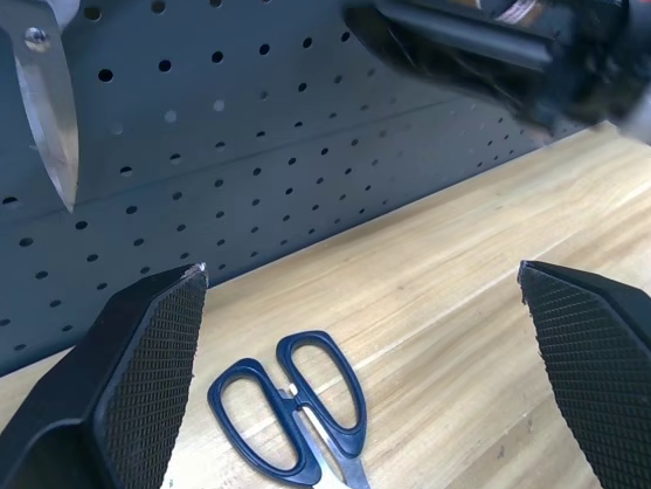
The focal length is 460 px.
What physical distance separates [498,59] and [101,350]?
0.15 meters

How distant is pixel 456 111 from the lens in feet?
1.14

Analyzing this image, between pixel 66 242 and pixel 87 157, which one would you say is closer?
pixel 87 157

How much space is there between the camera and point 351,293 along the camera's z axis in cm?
32.6

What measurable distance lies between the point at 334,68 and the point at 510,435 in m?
0.23

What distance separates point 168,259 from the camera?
27.6 centimetres

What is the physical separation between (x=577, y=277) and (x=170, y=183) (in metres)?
0.20

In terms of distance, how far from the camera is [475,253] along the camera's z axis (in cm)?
37.0

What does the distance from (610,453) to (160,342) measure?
75mm

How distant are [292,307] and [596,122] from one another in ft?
0.69

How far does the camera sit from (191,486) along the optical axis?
233mm

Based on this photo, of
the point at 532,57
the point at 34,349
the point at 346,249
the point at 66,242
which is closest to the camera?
the point at 532,57

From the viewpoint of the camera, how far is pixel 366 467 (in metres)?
0.25

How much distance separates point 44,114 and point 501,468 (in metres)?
0.28

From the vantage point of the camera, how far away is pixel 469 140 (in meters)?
0.39

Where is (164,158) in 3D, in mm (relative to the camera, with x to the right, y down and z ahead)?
(-78, -42, 223)

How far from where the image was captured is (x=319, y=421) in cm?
26.1

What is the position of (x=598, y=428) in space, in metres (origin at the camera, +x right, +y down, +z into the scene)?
(0.046, 0.031, 0.077)

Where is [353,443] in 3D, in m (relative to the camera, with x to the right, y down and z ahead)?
(0.015, 0.110, 0.255)

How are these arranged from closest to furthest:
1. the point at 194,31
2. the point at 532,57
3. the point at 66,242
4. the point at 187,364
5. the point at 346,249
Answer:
1. the point at 187,364
2. the point at 532,57
3. the point at 194,31
4. the point at 66,242
5. the point at 346,249

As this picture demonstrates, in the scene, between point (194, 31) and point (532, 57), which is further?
point (194, 31)

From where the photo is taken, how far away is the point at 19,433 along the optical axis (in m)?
0.06

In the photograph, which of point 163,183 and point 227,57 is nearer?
point 227,57
